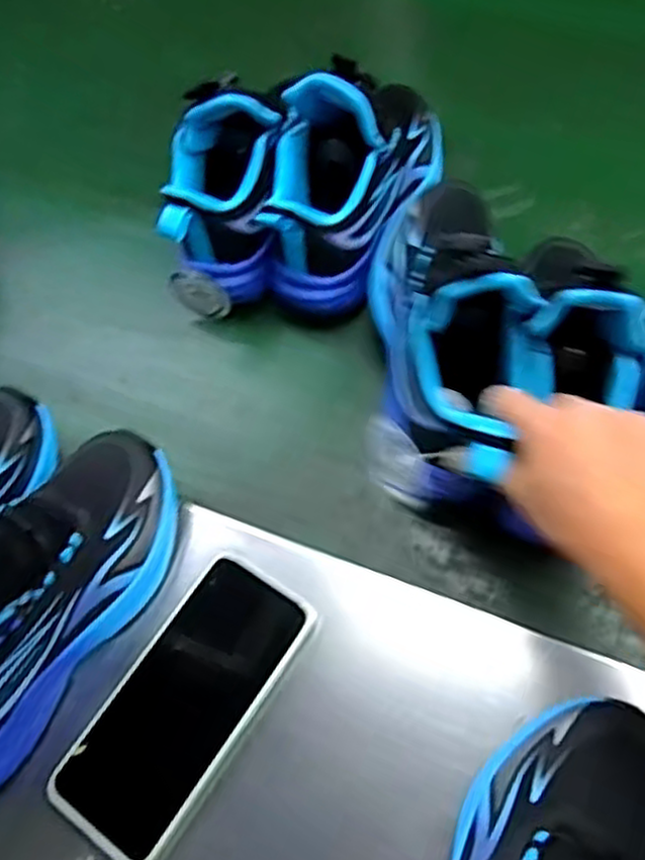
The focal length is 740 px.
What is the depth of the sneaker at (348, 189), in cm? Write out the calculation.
Opposite edges: (368, 74), (321, 320)
Actual size across the view ≈ 18.6 cm
Apparent size = √((368 - 321)² + (320 - 74)²) = 250 px
Depth = focal length × actual size / apparent size = 740 × 18.6 / 250 = 55.1 cm
